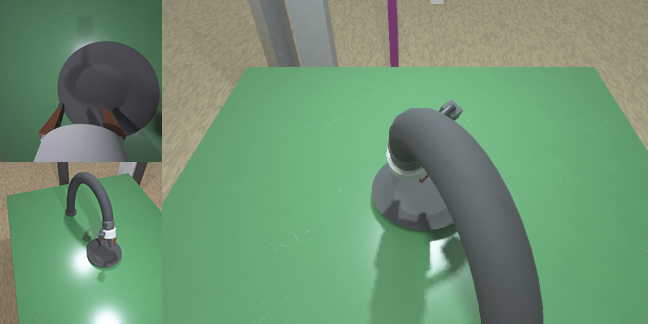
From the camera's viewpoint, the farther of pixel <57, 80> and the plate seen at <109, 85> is pixel <57, 80>.
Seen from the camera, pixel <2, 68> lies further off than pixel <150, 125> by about 166 mm.
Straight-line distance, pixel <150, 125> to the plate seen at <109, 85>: 123 mm.
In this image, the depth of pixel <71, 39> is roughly 231 mm.
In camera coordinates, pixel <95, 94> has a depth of 213 mm.
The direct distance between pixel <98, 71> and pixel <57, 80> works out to 131 mm.
